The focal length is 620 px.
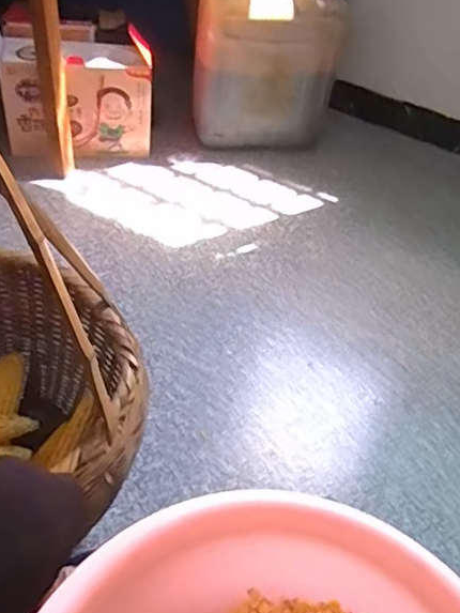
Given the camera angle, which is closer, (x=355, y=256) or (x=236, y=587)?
(x=236, y=587)

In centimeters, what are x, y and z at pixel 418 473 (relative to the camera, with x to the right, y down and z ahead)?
(30.1, 26.5, 99.9)

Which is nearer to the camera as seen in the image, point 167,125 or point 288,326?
point 288,326

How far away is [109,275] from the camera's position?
4.006 ft

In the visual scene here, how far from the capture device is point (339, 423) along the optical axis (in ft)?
3.438

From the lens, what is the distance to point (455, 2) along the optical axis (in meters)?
1.561

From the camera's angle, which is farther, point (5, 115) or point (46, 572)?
point (5, 115)

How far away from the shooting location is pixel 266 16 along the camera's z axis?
4.511ft

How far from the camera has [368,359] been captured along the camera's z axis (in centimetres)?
113.8

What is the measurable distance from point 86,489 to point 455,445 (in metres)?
0.655

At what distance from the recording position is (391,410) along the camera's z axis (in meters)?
1.072

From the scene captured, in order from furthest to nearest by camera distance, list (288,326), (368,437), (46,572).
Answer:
(288,326), (368,437), (46,572)

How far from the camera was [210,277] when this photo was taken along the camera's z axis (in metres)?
1.261

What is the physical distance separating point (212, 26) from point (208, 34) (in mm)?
26

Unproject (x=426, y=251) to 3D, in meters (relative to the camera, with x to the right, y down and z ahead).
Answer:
(0.447, -0.125, 1.398)

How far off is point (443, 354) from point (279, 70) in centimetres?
73.4

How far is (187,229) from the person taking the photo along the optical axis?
1.342 meters

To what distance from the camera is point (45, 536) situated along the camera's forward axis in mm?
400

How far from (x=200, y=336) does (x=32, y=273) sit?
0.374 meters

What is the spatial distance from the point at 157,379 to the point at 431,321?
1.820 feet

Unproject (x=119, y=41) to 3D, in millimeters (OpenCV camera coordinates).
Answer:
(-254, -609, 1397)

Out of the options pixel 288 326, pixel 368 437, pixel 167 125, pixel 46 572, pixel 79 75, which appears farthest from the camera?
pixel 167 125

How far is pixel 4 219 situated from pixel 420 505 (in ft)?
3.228
